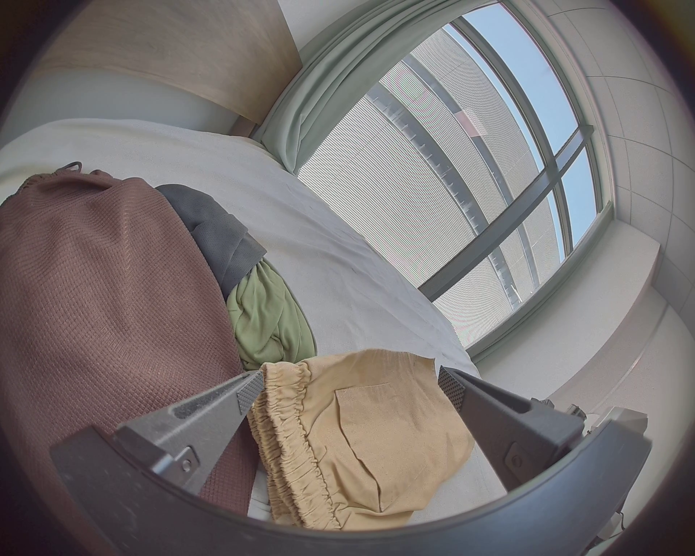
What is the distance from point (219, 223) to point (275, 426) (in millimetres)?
189

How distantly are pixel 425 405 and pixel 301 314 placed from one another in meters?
0.283

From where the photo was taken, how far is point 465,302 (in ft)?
4.788

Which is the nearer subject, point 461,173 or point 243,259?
point 243,259

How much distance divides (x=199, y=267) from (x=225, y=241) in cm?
4.6

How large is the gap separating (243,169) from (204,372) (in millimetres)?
522

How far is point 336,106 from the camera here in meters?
0.717

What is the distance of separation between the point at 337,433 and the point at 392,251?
127.0 cm

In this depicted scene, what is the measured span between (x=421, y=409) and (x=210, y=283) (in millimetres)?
354

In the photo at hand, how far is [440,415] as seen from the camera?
0.293 m

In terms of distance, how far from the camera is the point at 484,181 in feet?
3.464

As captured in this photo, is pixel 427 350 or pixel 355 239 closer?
pixel 427 350

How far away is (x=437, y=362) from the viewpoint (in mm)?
536

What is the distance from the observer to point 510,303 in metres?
1.499

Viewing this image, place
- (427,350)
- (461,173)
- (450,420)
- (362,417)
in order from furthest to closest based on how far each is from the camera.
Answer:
(461,173)
(427,350)
(450,420)
(362,417)

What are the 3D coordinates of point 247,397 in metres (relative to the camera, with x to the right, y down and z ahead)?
(-0.047, 0.056, 0.072)

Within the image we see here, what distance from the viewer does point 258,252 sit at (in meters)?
0.215

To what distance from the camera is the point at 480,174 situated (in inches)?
40.75

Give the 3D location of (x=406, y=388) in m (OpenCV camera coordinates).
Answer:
(0.098, 0.183, 0.276)

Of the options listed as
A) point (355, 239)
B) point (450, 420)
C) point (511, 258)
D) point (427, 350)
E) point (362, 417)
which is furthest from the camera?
point (511, 258)

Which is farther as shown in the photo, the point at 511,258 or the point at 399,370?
the point at 511,258

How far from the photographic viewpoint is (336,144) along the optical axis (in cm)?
92.0

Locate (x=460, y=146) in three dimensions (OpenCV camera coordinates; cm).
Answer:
(73.7, -86.4, 94.2)
